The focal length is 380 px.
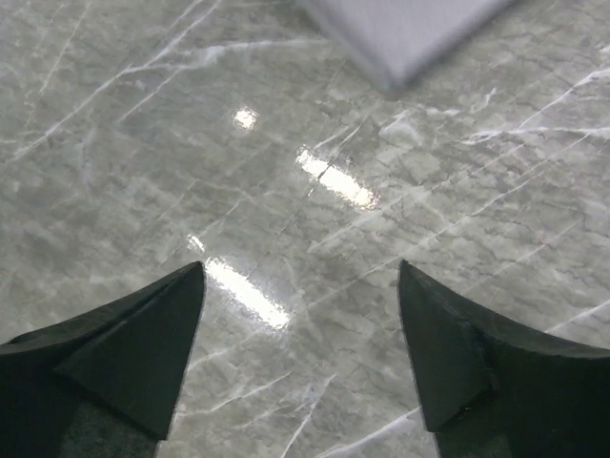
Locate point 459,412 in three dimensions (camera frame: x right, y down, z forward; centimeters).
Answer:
(3.5, 4.4, 8.8)

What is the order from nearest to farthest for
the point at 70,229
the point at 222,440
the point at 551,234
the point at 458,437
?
1. the point at 458,437
2. the point at 551,234
3. the point at 222,440
4. the point at 70,229

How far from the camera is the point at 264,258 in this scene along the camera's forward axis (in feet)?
0.756

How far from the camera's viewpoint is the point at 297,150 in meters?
0.234

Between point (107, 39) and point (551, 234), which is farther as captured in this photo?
point (107, 39)

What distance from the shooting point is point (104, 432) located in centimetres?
8.1

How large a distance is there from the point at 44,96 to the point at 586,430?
0.348 m

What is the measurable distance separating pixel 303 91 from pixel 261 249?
0.103m

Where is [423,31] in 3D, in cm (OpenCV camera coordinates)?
(6.8, -11.9, 22.8)

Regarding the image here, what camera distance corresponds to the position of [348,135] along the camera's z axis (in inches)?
9.03

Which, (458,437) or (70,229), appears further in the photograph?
(70,229)

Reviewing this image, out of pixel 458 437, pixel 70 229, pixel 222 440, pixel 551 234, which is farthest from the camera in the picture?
pixel 70 229

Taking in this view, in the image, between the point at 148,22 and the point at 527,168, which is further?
the point at 148,22

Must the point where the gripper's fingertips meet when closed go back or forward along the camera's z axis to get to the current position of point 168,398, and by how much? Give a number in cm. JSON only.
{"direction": "back", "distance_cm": 3.4}

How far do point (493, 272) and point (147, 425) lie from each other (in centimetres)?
18.1

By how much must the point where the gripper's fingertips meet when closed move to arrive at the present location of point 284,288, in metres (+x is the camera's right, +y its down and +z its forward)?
(-0.011, 0.018, 0.077)

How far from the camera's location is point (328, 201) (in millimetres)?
227

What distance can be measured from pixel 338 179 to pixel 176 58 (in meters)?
0.144

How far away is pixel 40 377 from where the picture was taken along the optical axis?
0.062 meters

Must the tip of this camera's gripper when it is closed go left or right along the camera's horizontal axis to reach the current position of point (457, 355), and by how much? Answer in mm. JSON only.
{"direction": "right", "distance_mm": 40}

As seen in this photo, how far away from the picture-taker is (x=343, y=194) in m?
0.226

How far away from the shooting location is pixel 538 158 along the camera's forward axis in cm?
20.8

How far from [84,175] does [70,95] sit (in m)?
0.062

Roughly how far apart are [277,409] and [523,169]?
19.7 centimetres

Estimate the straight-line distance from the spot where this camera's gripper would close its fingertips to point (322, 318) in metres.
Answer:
0.080

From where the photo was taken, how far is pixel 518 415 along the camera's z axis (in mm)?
63

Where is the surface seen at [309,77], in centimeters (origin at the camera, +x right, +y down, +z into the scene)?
(-0.2, -9.5, 23.8)
